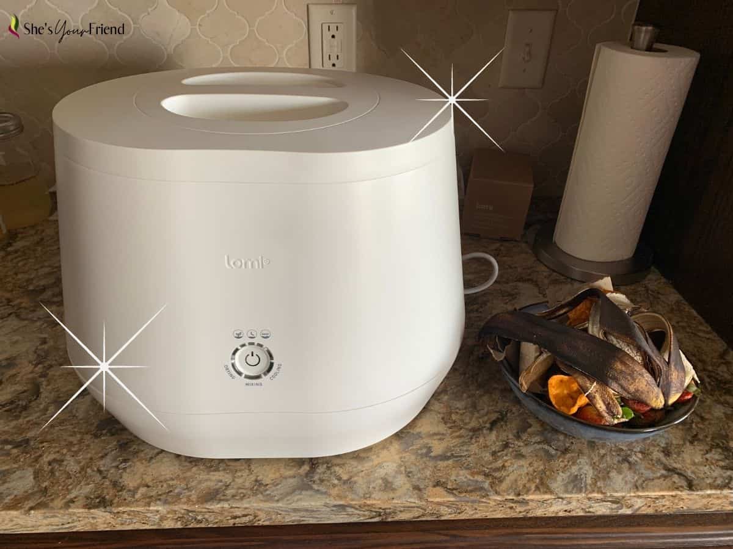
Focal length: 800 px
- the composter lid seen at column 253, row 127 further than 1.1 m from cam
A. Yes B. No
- B
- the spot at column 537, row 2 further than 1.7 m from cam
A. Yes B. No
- B
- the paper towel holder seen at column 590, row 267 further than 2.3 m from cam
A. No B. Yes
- A
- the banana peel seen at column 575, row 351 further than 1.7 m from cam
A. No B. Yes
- A
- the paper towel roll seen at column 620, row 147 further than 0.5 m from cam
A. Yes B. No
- A
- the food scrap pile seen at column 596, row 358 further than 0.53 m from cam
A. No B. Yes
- B
